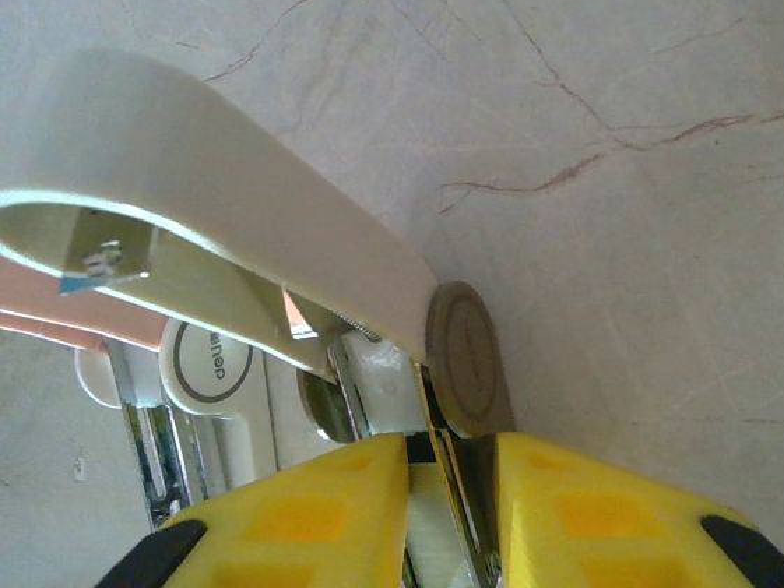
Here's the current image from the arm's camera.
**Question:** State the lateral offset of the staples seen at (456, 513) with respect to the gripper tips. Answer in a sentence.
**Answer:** I need to move sideways to line up with the staples seen at (456, 513), and the move is 0.001 meters right.

